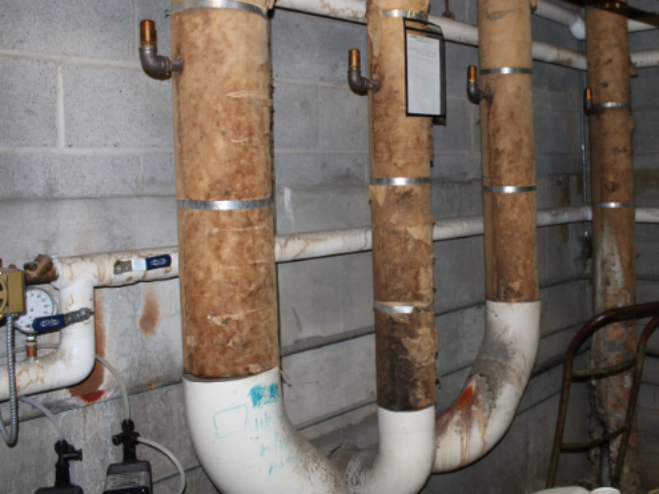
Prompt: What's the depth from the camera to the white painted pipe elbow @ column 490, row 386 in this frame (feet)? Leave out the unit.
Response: 9.2

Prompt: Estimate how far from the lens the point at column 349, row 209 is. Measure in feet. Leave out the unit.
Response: 8.9

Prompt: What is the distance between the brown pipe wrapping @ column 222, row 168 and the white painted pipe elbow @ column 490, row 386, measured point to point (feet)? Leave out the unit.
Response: 4.1

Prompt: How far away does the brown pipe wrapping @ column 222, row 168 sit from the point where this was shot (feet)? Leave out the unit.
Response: 6.6

